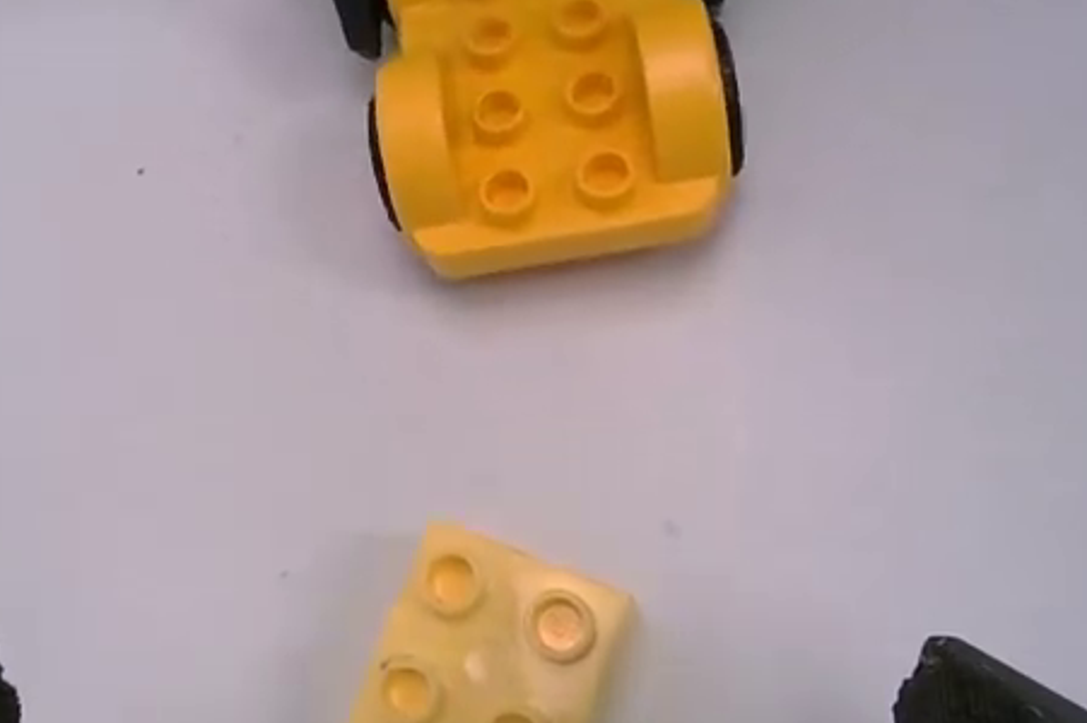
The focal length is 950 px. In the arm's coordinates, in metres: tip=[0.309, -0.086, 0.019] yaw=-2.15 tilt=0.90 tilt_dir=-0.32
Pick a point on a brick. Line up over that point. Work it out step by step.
Brick: at (483, 719)
Spot straight below the gripper: (535, 702)
Offset right in the picture ≈ -0.008 m
Offset up in the picture ≈ -0.003 m
Picture right, in the arm's axes = (cos(yaw), sin(yaw)) = (cos(-2.15), sin(-2.15)) = (-0.547, -0.837)
Picture up, in the arm's axes = (-sin(yaw), cos(yaw)) = (0.837, -0.547)
Move = offset right × picture right + offset up × picture up = -0.008 × (-0.547, -0.837) + (-0.003) × (0.837, -0.547) = (0.002, 0.008) m
Goal = tip + move = (0.309, -0.086) + (0.002, 0.008) = (0.311, -0.078) m
Distance to move = √(0.002² + 0.008²) = 0.008 m
Lined up already (within 0.02 m)? 0.008 < 0.02, so yes
